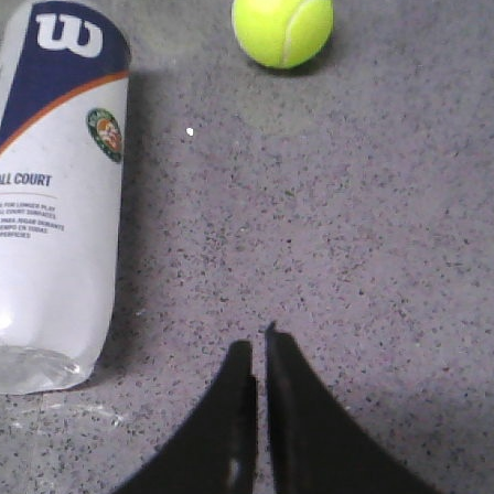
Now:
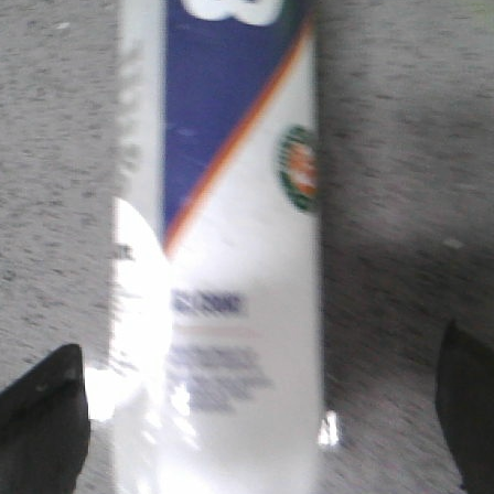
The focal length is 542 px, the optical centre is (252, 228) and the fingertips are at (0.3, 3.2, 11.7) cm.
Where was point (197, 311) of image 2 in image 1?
[11, 182]
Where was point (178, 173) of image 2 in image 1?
[12, 115]
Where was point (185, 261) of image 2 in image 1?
[8, 157]
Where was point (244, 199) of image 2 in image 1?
[59, 128]
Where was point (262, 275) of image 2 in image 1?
[66, 169]
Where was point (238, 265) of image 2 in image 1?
[48, 159]
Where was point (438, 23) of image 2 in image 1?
[221, 114]
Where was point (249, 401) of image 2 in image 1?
[42, 232]
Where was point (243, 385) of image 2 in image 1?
[38, 223]
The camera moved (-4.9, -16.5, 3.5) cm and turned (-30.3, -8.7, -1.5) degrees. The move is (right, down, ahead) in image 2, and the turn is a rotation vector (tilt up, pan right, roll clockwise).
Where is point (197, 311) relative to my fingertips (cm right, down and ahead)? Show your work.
Same point in image 1: (11, 182)
Lens distortion: small
Corrected for the turn = (11, 182) rotated by (30.3, 8.7, 1.5) degrees = (72, -147)
Shift in y = -147 − 311 = -458 px
Pixels from centre = -147 − 228 = -375 px
Depth = (focal length × move down − pixels from centre × move ahead) / shift = (542 × (-16.5) − (-375) × 3.5) / (-458) = (-8943 − (-1312.5)) / (-458) = -7630.5 / (-458) = 16.7 cm
Right of the camera = (x − centre x) × depth / focal length = (197 − 252) × 16.7 / 542 = -1.7 cm
Down from the camera = (y − centre y) × depth / focal length = (311 − 228) × 16.7 / 542 = 2.6 cm
From the fingertips = (right, down, depth) − fingertips = (-1.7, 2.6, 16.7) − (0.3, 3.2, 11.7) = (-2.0, -0.6, 5.0) cm
Between the fingers? no
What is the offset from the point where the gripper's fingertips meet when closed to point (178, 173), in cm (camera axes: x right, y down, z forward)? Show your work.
Same point in image 1: (12, 115)
Lens distortion: small
Corrected for the turn = (12, 115) rotated by (30.3, 8.7, 1.5) degrees = (58, -247)
Shift in y = -247 − 173 = -420 px
Pixels from centre = -247 − 228 = -475 px
Depth = (focal length × move down − pixels from centre × move ahead) / shift = (542 × (-16.5) − (-475) × 3.5) / (-420) = (-8943 − (-1662.5)) / (-420) = -7280.5 / (-420) = 17.3 cm
Right of the camera = (x − centre x) × depth / focal length = (178 − 252) × 17.3 / 542 = -2.4 cm
Down from the camera = (y − centre y) × depth / focal length = (173 − 228) × 17.3 / 542 = -1.8 cm
From the fingertips = (right, down, depth) − fingertips = (-2.4, -1.8, 17.3) − (0.3, 3.2, 11.7) = (-2.7, -5.0, 5.6) cm
Between the fingers? no
